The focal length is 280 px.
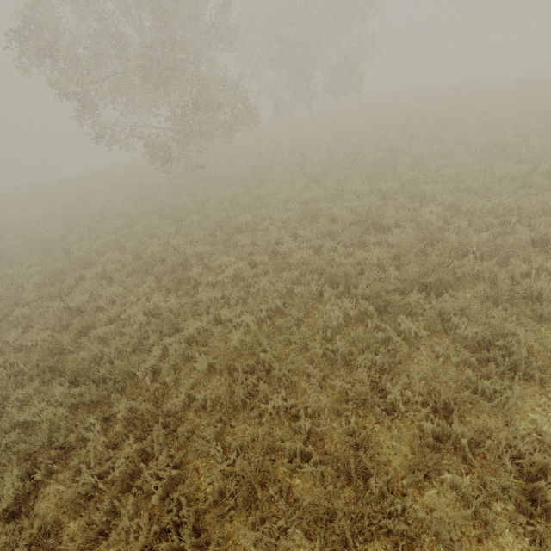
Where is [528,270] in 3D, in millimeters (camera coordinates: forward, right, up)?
(5562, 5102, 96)

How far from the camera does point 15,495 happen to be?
13.2 ft

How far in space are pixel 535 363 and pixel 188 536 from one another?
5.13m

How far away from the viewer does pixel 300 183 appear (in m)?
11.5

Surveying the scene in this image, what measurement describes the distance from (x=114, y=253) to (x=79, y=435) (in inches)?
262

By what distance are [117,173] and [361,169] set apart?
79.8 feet

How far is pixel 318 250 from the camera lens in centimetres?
814

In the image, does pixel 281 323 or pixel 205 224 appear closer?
pixel 281 323

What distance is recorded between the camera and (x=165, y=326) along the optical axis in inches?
246

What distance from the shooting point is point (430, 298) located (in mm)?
5555

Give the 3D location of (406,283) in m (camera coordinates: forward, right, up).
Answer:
(6.13, 2.92, -0.18)

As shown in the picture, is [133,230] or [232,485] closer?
[232,485]

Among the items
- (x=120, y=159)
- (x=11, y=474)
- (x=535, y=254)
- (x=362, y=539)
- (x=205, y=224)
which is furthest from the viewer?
(x=120, y=159)

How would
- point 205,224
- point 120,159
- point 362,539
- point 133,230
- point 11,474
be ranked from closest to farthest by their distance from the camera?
1. point 362,539
2. point 11,474
3. point 205,224
4. point 133,230
5. point 120,159

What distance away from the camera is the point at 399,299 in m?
5.18

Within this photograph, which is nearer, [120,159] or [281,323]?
[281,323]

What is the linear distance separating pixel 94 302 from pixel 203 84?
13.2 m

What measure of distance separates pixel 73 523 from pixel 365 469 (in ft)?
13.3

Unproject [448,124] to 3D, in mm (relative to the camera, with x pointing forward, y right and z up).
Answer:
(14633, 9214, 8025)

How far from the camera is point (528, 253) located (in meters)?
5.64

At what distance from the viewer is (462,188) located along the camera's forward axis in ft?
29.8
